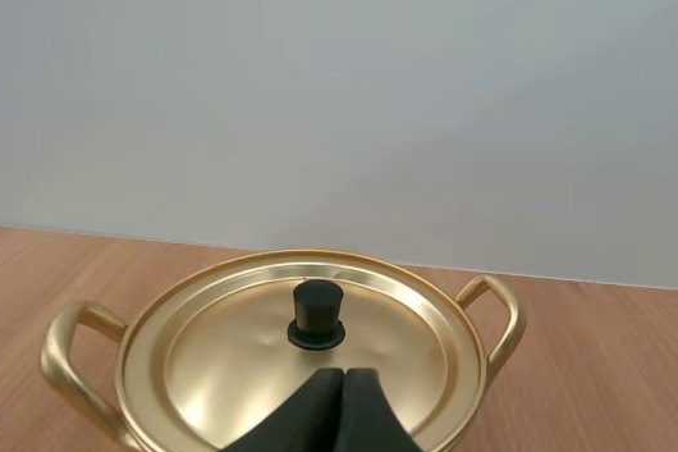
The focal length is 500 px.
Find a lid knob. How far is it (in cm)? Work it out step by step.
Location: (316, 330)
Opposite edges: (316, 279), (316, 350)
Apparent size = 350 - 279 = 71 px
Actual size ≈ 3.1 cm
Depth = focal length * actual size / apparent size = 500 * 3.1 / 71 = 21.8 cm
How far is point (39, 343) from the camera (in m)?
0.310
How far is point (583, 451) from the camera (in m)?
0.290
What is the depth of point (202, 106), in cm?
37.3
